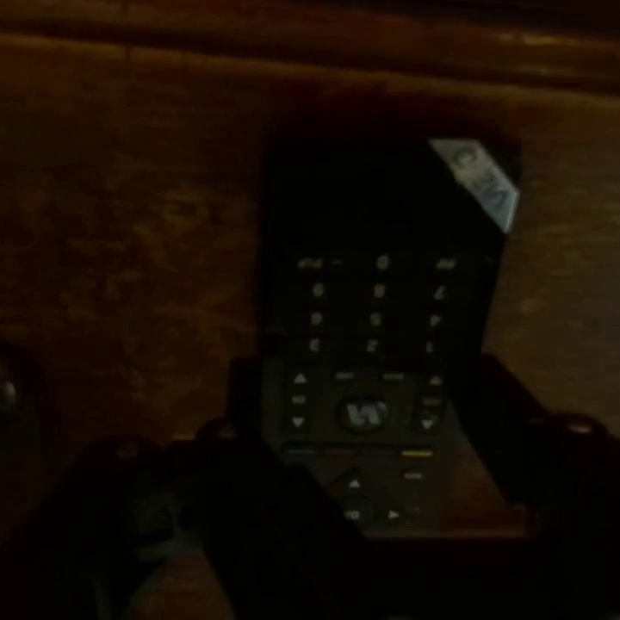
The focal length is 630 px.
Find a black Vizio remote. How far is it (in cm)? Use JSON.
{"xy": [387, 213], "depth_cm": 13.5}
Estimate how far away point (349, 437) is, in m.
0.161
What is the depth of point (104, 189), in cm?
16.0
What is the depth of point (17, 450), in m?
0.186
